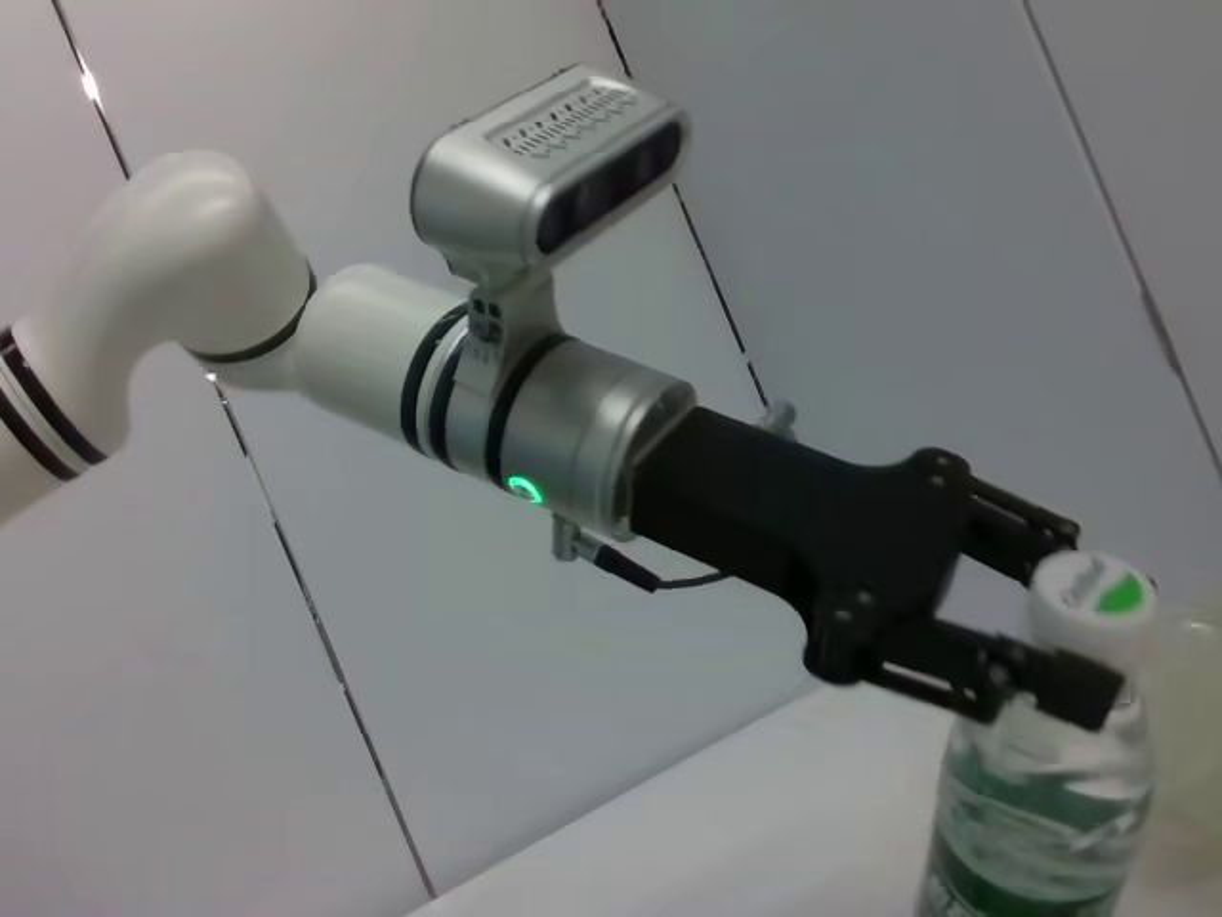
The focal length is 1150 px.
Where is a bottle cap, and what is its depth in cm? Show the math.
Pixel: (1093, 602)
Edge pixels: (1075, 652), (1108, 557)
Size in the image = √((1108 - 1075)² + (652 - 557)²) = 101 px
True size ≈ 3.0 cm
Distance from the camera = focal length × true size / size in the image = 1150 × 3.0 / 101 = 34.2 cm
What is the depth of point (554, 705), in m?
0.887
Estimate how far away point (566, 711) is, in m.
0.889
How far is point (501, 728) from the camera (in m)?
0.873
